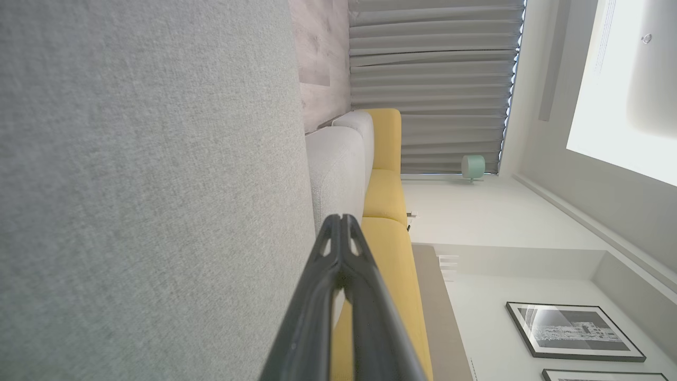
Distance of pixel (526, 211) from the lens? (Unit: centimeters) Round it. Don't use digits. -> two hundred forty-five centimetres
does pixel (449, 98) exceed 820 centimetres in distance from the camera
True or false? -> false
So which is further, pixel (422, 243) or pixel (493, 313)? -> pixel (422, 243)
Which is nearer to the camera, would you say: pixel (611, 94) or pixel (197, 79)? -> pixel (197, 79)
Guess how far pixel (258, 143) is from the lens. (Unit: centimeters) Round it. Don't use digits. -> twenty-four centimetres
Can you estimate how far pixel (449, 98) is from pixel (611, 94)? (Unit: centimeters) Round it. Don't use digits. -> one hundred fifty-eight centimetres
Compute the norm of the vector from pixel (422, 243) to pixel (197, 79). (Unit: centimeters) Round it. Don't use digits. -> two hundred three centimetres
